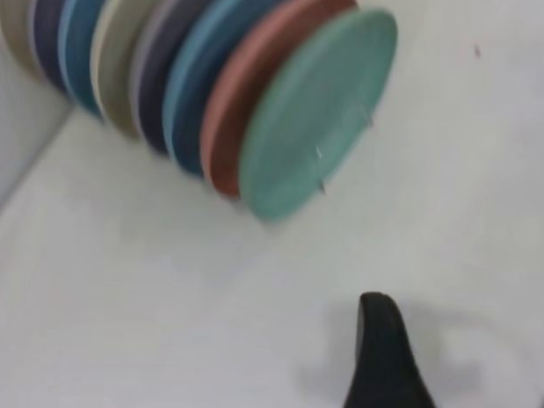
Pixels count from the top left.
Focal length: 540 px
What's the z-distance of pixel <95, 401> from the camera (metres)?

Somewhere near 0.58 metres.

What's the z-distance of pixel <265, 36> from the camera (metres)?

Somewhere near 0.36 metres.

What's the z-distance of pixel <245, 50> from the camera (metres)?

Somewhere near 0.36 metres.

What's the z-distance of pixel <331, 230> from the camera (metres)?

Somewhere near 0.55 metres.

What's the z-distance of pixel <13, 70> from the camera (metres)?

Somewhere near 0.55 metres.

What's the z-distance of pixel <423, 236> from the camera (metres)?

Somewhere near 0.53 metres.

